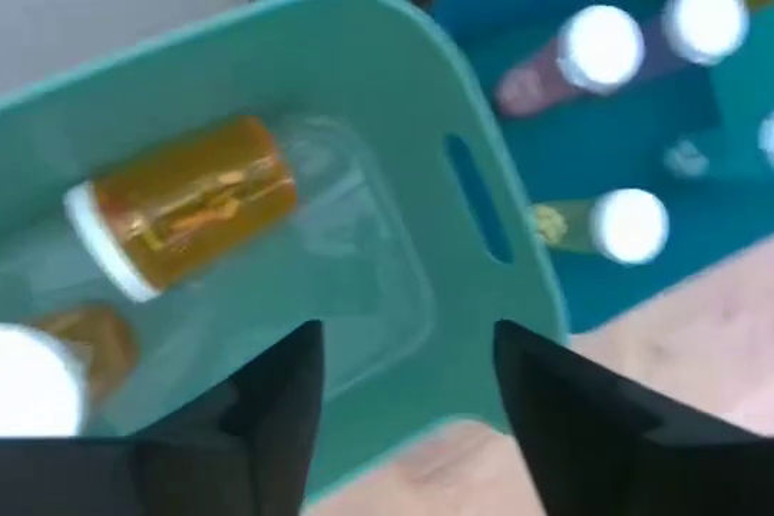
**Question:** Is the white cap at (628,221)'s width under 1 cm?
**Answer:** no

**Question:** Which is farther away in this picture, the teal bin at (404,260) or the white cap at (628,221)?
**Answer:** the teal bin

